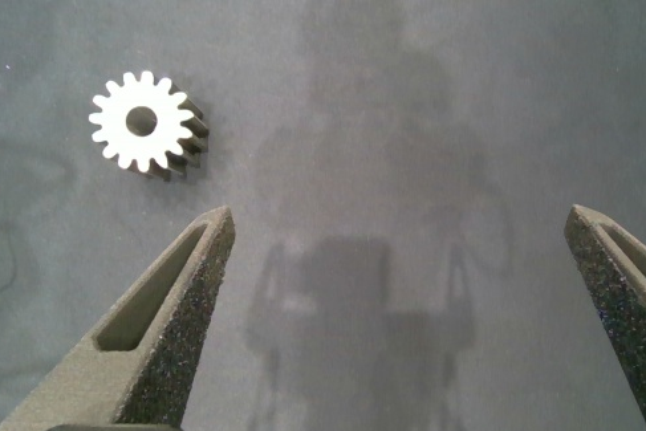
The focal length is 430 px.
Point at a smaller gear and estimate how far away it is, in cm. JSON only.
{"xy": [151, 131], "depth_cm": 23.4}
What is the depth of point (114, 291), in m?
0.241
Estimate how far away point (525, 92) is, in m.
0.263
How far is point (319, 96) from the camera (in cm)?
25.3
